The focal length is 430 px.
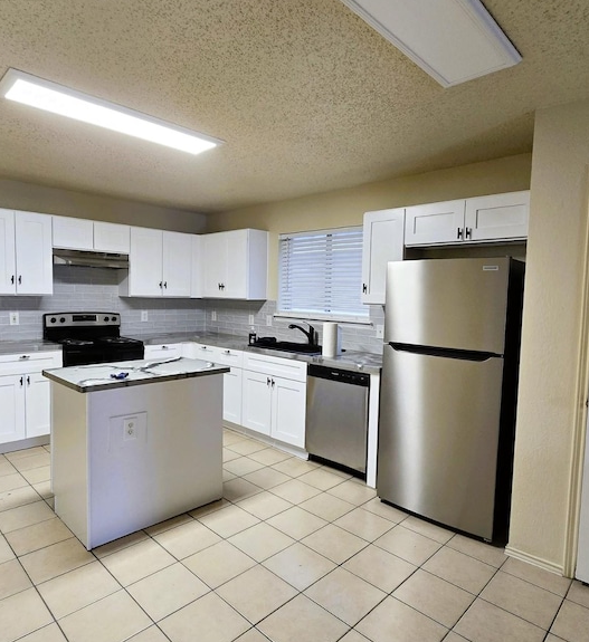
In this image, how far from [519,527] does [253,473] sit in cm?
190

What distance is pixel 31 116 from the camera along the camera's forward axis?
250cm

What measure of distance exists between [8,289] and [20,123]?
5.75ft

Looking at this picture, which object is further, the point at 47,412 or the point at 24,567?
the point at 47,412

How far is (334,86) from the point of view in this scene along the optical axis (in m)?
2.06

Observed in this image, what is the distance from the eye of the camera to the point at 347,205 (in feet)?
13.2

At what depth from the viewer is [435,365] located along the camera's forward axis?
2640 mm

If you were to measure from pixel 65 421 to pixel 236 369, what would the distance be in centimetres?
190

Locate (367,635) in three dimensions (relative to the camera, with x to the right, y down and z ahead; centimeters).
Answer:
(31, 132, 181)

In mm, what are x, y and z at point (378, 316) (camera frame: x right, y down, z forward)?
(751, -40, 3821)

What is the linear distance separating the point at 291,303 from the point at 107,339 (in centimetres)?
189

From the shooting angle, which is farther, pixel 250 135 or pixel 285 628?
pixel 250 135

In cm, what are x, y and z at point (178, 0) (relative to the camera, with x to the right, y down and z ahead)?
(-40, -110, 149)

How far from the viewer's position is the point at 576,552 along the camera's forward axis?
2155 millimetres

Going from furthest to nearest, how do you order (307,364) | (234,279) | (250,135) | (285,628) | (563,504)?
1. (234,279)
2. (307,364)
3. (250,135)
4. (563,504)
5. (285,628)

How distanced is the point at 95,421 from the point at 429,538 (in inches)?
80.2

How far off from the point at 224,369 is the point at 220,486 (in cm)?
82

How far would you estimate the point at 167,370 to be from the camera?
2.79 metres

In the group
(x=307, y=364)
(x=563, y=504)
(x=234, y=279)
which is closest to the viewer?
(x=563, y=504)

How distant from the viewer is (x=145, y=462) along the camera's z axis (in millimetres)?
2579

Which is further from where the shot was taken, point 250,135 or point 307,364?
point 307,364

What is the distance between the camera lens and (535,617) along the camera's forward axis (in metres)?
1.92

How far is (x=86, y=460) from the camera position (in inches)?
92.8
